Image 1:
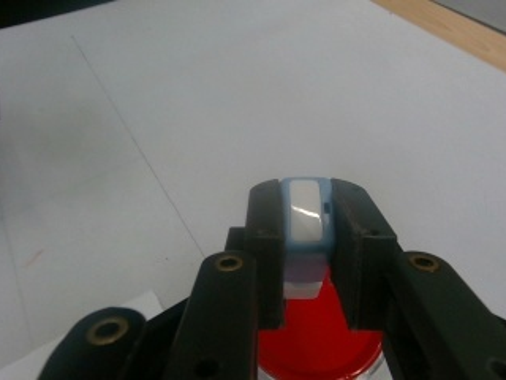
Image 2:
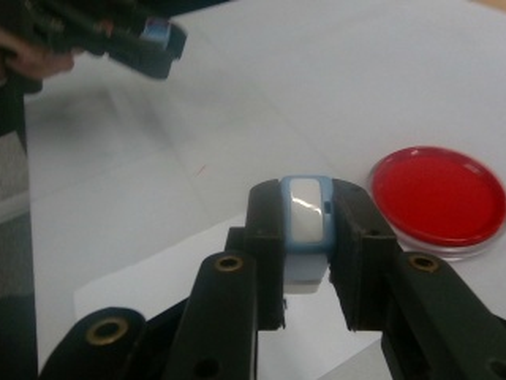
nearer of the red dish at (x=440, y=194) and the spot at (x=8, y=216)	the red dish at (x=440, y=194)
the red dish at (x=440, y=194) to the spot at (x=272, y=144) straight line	12.1 cm
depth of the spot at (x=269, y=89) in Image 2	31.1 cm
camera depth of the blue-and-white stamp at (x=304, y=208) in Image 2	9.3 cm
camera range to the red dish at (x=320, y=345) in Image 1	15.0 cm
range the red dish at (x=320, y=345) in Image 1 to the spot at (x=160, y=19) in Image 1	34.8 cm
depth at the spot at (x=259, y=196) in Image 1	9.4 cm
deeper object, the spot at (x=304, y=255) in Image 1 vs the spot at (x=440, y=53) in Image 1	the spot at (x=440, y=53) in Image 1
